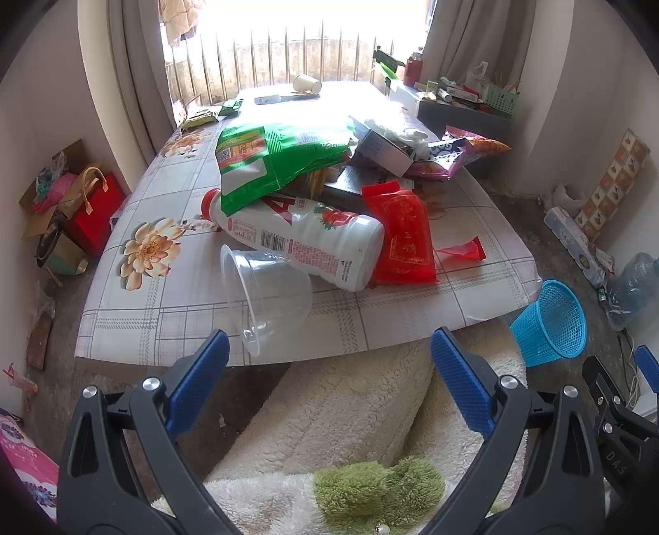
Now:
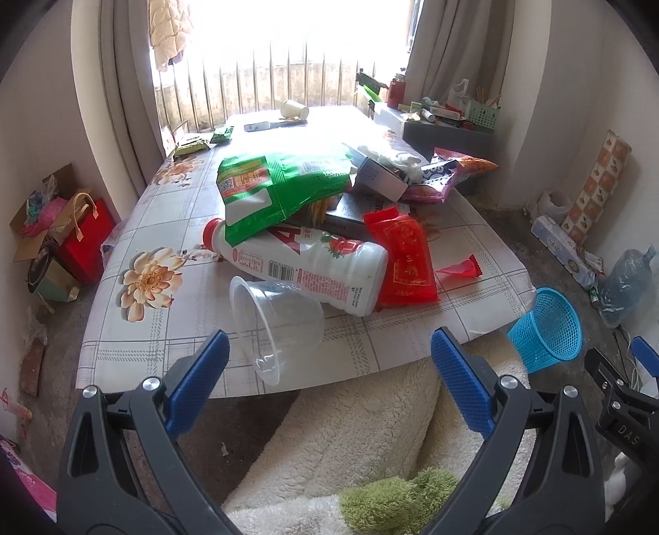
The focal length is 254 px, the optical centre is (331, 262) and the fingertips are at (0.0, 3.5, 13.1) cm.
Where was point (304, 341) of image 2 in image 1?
[292, 313]
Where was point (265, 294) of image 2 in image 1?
[250, 263]
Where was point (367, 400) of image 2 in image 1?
[353, 379]
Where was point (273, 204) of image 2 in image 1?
[268, 174]
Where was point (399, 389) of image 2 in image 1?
[388, 371]
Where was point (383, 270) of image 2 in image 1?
[378, 245]
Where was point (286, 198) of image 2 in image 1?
[281, 168]
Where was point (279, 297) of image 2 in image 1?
[268, 267]
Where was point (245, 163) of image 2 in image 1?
[244, 134]
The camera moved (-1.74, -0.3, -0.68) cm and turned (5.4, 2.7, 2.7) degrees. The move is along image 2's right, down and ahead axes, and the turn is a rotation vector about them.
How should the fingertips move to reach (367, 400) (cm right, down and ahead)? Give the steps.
Same point in image 1: (353, 379)
Lens distortion: too large to triangulate
Depth ≈ 20.7 cm
Right of the camera ≈ 3.3 cm
Down from the camera ≈ 12.7 cm
Offset = (right, down, depth) − fingertips = (3.3, 12.7, 20.7) − (0.0, 3.5, 13.1) = (3.3, 9.2, 7.6) cm
Would the fingertips close on that exact spot? no
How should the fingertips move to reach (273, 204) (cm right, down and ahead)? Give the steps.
Same point in image 1: (268, 174)
Lens distortion: too large to triangulate
Depth ≈ 22.5 cm
Right of the camera ≈ -5.4 cm
Down from the camera ≈ -5.3 cm
Offset = (right, down, depth) − fingertips = (-5.4, -5.3, 22.5) − (0.0, 3.5, 13.1) = (-5.4, -8.8, 9.4) cm
Would the fingertips close on that exact spot? no
